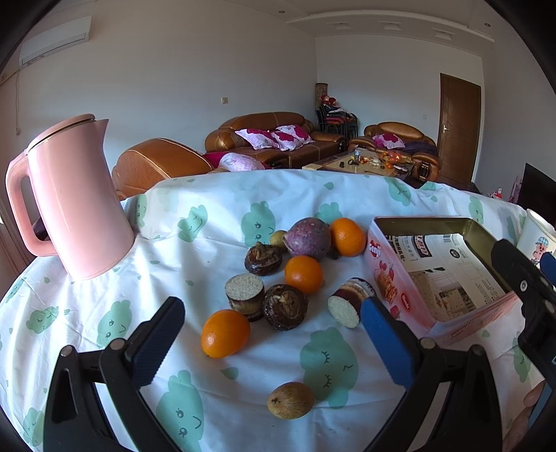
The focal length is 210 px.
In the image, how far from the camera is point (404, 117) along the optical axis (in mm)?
2981

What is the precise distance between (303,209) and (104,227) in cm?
27.8

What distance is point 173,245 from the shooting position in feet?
0.808

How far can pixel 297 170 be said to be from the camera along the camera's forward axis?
301mm

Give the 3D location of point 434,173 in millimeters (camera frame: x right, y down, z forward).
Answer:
(2438, -962, 2374)

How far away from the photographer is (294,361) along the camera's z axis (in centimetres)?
14.0

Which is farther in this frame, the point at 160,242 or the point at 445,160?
the point at 445,160

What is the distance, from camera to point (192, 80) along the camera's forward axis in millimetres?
1872

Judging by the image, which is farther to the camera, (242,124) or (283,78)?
(283,78)

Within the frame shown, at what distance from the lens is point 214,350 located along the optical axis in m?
0.136

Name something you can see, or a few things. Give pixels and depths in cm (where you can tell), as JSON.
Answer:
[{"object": "purple passion fruit", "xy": [307, 237], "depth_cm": 20.9}, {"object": "pink tin box", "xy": [389, 278], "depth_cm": 17.3}, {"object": "tan nut-like fruit", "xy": [289, 400], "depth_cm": 9.9}, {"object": "pink kettle", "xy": [72, 198]}]

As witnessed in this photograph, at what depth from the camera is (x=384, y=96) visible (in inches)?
117.75

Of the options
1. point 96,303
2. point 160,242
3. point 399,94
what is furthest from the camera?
point 399,94

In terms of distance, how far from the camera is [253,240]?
27.5 cm

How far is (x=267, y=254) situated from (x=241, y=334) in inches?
3.67

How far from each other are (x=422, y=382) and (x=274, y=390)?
3.81 inches

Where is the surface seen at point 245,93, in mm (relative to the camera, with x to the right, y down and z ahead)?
(-368, -2061, 2525)

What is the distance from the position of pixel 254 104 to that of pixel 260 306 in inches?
129.06
